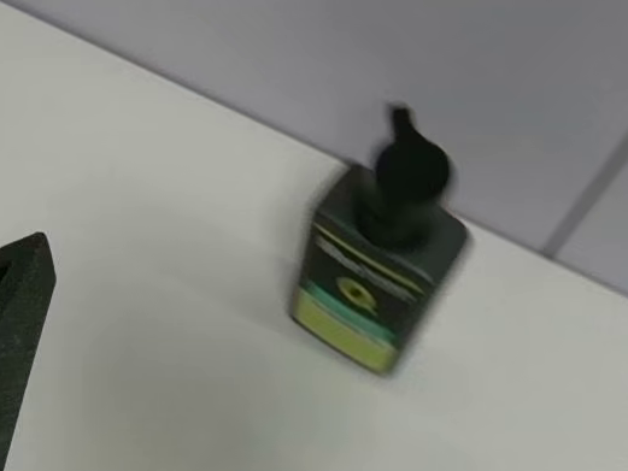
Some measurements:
What is the depth value of the point at (127, 296) in millimeters?
That's 406 mm.

In this picture, how far from the camera is the point at (462, 159) in millimeters?
I'd say 423 mm.

Between the point at (162, 375) and the point at (441, 175), which is further from where the shot was taken?
The point at (162, 375), I'd say.

Tell me which of the point at (357, 200) and the point at (265, 122) is more distant from the lens.
It would be the point at (265, 122).

How far off is the point at (39, 72) from whoever took this picture in millimeters?
The camera is 480 mm from the point at (39, 72).

Using depth, how far is the point at (162, 375) from the point at (462, 159) in millimeters?
I'd say 193 mm.

If you stretched a string from the point at (357, 200) straight to the point at (39, 72), how long would it be in millimeters?
roughly 264 mm

